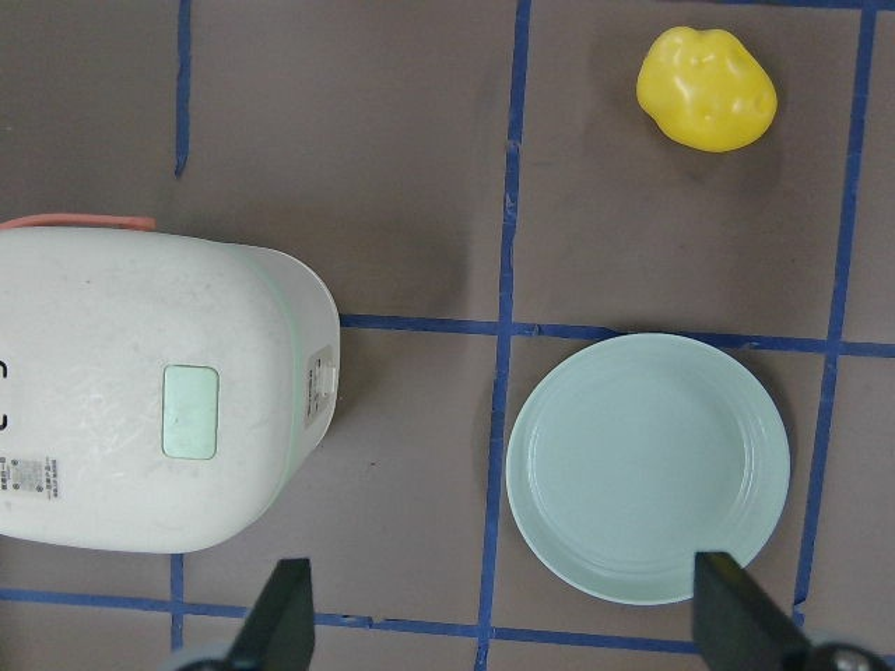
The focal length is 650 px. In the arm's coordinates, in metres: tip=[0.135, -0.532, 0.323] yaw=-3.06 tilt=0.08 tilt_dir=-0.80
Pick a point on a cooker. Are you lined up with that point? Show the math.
Cooker: at (141, 351)
Going straight down, the gripper lands at: (491, 390)
Gap right in the image ≈ -0.166 m
Gap up in the image ≈ 0.047 m
Image right, in the arm's axes = (cos(yaw), sin(yaw)) = (cos(-3.06), sin(-3.06)) = (-0.997, -0.082)
Image up, in the arm's axes = (-sin(yaw), cos(yaw)) = (0.082, -0.997)
Move = gap right × image right + gap up × image up = -0.166 × (-0.997, -0.082) + 0.047 × (0.082, -0.997) = (0.169, -0.033) m
Goal = tip + move = (0.135, -0.532) + (0.169, -0.033) = (0.304, -0.565) m
Distance to move = √(0.169² + (-0.033)²) = 0.172 m
Lined up (within 0.02 m)? 0.172 ≥ 0.02, so no
